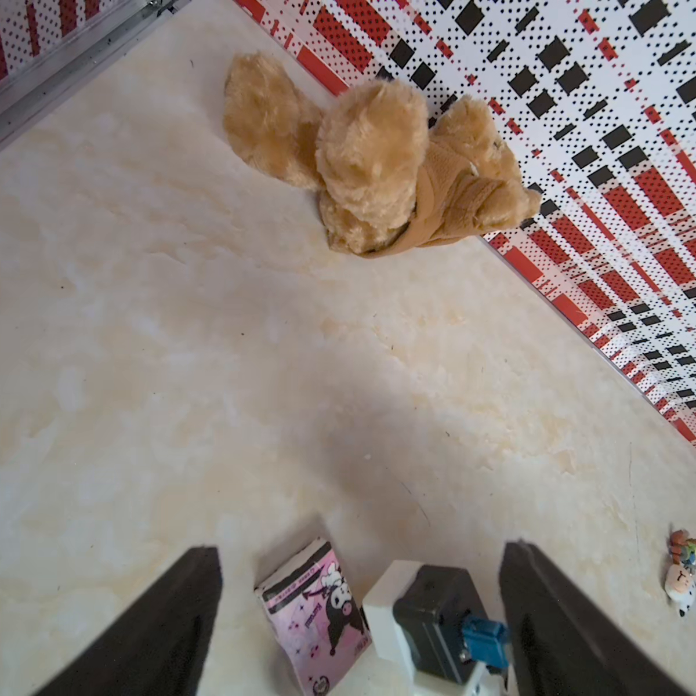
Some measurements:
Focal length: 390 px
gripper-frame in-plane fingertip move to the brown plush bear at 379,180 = Right by 1.2 cm, then up by 6.5 cm.
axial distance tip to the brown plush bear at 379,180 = 18.0 cm.
